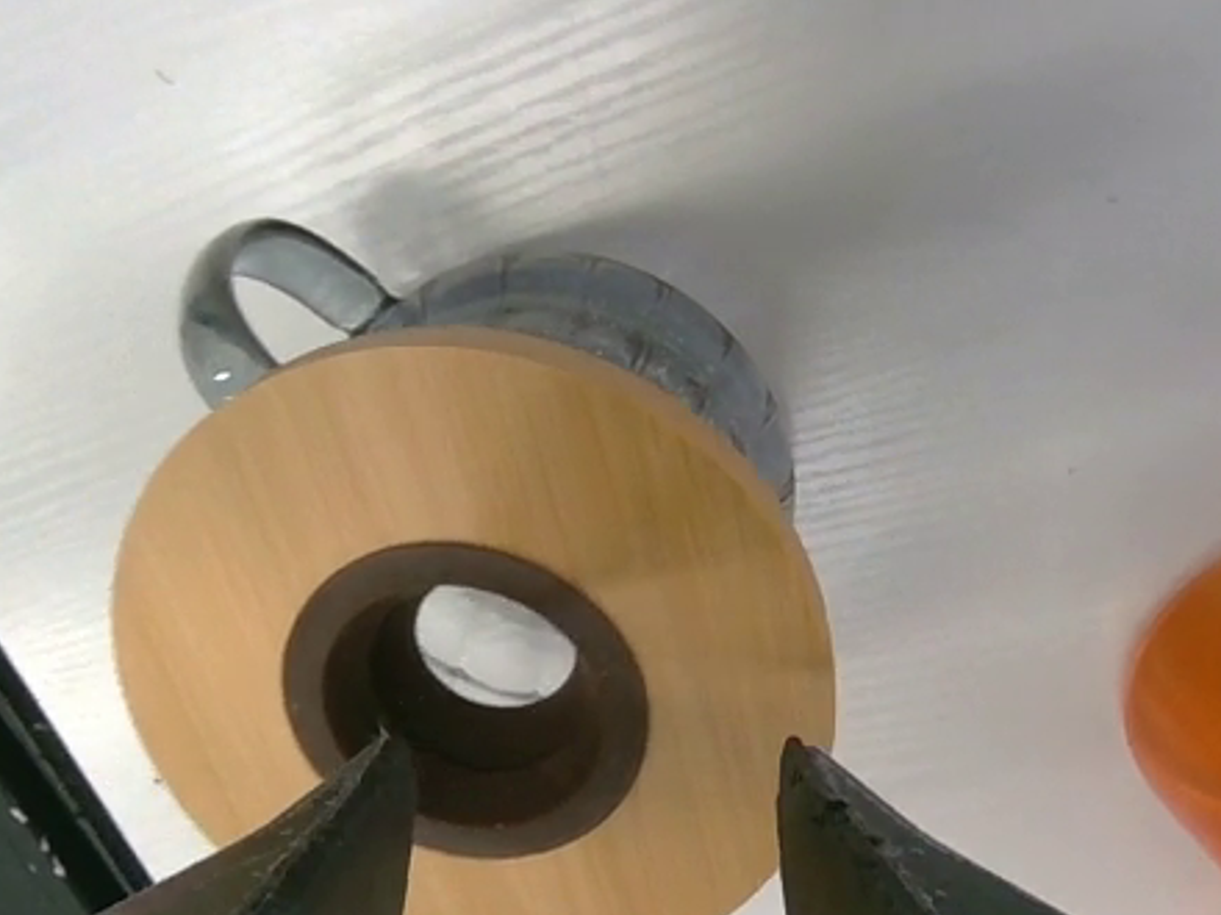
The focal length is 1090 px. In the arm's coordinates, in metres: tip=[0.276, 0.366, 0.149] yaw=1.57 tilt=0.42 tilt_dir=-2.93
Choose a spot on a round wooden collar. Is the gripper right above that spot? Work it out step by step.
Round wooden collar: pixel (598, 819)
Where the gripper would land: (614, 677)
Offset right in the image ≈ -0.003 m
Offset up in the image ≈ -0.028 m
Image right, in the arm's axes = (cos(yaw), sin(yaw)) = (cos(1.57), sin(1.57)) = (0.001, 1.000)
Image up, in the arm's axes = (-sin(yaw), cos(yaw)) = (-1.000, 0.001)
Move = offset right · image right + offset up · image up = -0.003 · (0.001, 1.000) + (-0.028) · (-1.000, 0.001) = (0.028, -0.003) m
New position = tip + move = (0.276, 0.366) + (0.028, -0.003) = (0.304, 0.363) m
Distance to move = √(0.028² + (-0.003)²) = 0.028 m
Lined up (within 0.02 m)? 0.028 ≥ 0.02, so no
